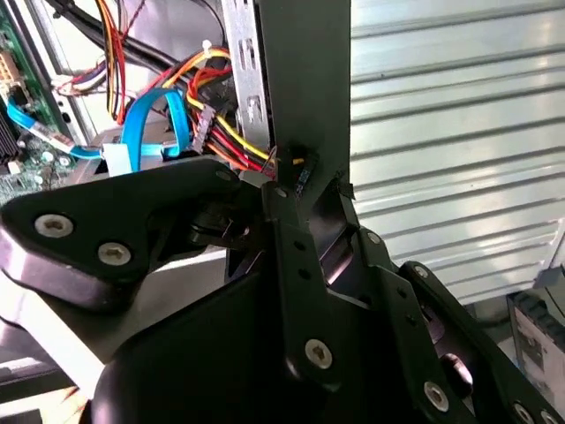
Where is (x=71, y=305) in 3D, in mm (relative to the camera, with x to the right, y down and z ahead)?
(-40, 18, 66)

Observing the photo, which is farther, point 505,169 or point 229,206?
point 505,169

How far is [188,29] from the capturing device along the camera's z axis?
0.901 ft

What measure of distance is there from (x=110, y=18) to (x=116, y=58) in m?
0.02

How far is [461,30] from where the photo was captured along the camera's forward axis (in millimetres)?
326

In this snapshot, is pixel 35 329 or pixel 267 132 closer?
pixel 35 329

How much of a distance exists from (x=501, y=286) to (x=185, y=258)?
601 millimetres

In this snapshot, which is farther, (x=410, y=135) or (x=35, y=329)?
(x=410, y=135)

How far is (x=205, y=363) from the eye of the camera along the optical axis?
0.06 metres

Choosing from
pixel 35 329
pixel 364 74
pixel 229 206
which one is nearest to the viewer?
pixel 35 329

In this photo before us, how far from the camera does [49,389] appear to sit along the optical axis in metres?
0.21

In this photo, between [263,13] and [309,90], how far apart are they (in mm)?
35

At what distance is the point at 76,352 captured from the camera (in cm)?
6.3

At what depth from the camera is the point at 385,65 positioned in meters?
0.33

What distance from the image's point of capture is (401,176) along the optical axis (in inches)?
15.88

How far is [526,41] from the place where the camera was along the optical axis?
345mm

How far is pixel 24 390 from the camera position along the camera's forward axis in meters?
0.21

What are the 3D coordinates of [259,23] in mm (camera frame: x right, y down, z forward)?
(-8, -74, 138)

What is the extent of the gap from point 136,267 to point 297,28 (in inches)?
4.43

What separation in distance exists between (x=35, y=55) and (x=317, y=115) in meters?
0.24

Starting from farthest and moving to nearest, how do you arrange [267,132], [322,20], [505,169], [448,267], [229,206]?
1. [448,267]
2. [505,169]
3. [267,132]
4. [322,20]
5. [229,206]

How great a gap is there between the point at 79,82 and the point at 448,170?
1.265 ft

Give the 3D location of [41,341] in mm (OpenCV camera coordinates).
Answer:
(-47, 26, 68)
